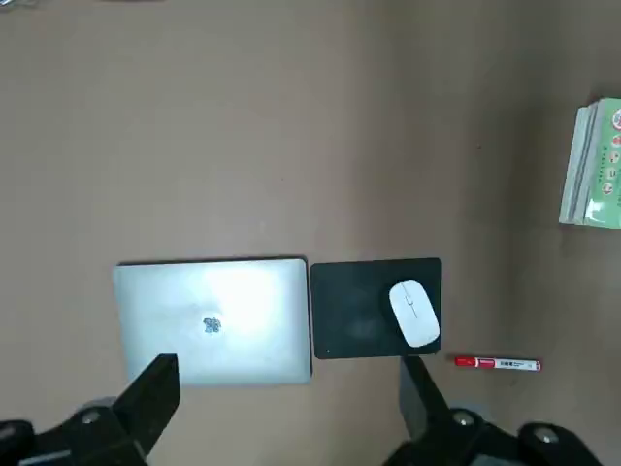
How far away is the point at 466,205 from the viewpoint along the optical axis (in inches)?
22.78

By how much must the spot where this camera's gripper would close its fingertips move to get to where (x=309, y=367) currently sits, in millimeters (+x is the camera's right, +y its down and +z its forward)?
(3, 162, 464)

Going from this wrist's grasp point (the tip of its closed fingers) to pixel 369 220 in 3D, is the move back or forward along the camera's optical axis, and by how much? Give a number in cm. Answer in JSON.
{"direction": "forward", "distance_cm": 42.7}

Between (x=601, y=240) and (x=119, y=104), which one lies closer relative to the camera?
(x=119, y=104)

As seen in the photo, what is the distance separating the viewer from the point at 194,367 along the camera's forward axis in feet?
2.023

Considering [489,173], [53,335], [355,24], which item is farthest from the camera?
[53,335]

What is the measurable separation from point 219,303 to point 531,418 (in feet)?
1.859

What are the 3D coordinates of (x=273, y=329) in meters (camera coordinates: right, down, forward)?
(-0.063, 0.147, 0.606)

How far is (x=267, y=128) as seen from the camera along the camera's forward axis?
0.558m

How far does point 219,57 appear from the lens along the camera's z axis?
54.1 cm

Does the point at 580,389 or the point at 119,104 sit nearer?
the point at 119,104

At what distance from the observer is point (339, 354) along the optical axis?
2.037 feet

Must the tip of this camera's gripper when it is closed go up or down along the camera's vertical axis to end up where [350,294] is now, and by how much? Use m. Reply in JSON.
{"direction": "down", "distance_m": 0.039}

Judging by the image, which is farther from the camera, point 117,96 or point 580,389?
point 580,389

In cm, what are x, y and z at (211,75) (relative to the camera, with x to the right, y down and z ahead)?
(-14.7, -23.7, 54.5)

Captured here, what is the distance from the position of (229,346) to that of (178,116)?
0.366 meters

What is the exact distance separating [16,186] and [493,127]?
730mm

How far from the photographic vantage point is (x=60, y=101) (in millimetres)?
551

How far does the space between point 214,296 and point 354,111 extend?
14.00 inches

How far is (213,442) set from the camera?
0.652 m

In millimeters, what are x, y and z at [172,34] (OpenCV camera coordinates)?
(-201, -292, 535)

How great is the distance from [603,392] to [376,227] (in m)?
0.485

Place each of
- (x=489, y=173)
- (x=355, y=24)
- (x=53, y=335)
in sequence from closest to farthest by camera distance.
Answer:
1. (x=355, y=24)
2. (x=489, y=173)
3. (x=53, y=335)

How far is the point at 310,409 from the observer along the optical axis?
640mm

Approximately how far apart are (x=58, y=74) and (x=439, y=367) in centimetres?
74.4

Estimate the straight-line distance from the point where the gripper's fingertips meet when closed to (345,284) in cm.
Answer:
44.8

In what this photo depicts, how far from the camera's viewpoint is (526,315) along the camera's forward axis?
2.000 ft
